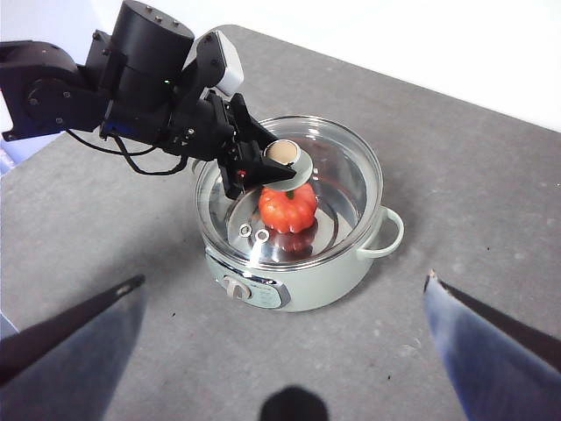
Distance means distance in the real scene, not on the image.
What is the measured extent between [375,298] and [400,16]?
0.51 metres

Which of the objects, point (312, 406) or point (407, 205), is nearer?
point (312, 406)

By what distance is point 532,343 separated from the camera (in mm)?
88

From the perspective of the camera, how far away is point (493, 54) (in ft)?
2.20

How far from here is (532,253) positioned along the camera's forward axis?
0.56 meters

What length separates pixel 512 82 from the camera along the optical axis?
68.7cm

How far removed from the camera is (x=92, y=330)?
0.313 ft

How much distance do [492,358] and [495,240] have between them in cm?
54.8

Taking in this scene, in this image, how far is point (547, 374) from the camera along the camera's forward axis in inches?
3.11

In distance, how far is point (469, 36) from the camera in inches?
26.50

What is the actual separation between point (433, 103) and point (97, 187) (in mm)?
648

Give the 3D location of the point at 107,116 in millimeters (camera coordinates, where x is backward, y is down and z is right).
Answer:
(-337, -79, -153)

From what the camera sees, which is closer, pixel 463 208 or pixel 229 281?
pixel 229 281

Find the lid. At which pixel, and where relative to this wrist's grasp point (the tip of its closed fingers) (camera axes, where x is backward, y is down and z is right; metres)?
(346,175), offset (-0.431, -0.074, 0.085)

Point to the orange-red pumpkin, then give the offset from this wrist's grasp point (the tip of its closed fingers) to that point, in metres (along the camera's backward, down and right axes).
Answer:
(288, 210), offset (-0.384, -0.025, 0.002)

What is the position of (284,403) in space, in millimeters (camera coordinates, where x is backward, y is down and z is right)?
(-479, 234, -4)

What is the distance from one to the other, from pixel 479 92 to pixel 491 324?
2.461 ft

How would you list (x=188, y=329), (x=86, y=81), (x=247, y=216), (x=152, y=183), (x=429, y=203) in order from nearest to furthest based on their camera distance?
(x=86, y=81) < (x=188, y=329) < (x=247, y=216) < (x=429, y=203) < (x=152, y=183)

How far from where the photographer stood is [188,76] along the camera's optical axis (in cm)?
34.9

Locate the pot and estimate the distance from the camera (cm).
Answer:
[333, 273], 46.0 cm
